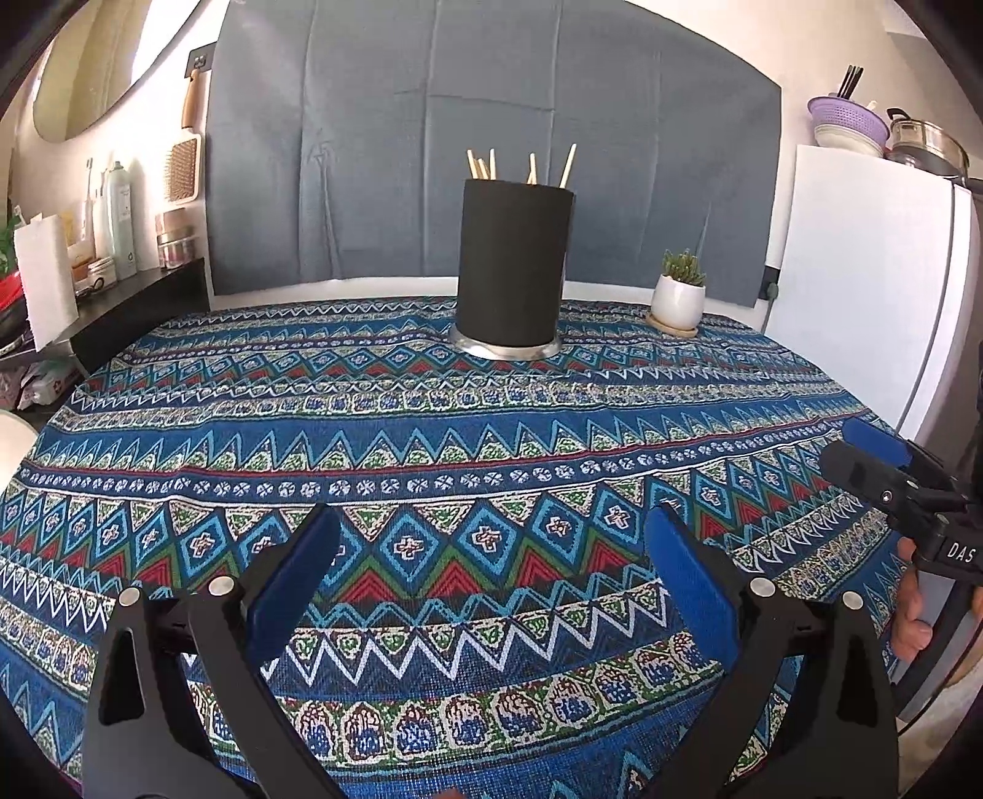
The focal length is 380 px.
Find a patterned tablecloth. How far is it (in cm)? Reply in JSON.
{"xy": [430, 431], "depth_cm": 24.4}
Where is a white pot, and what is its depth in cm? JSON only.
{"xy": [678, 297], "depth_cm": 46.0}
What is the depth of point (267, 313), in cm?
42.4
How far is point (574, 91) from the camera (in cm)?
46.7
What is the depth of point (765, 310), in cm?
77.0
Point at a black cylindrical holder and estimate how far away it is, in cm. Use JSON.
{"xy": [515, 266], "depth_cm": 31.6}
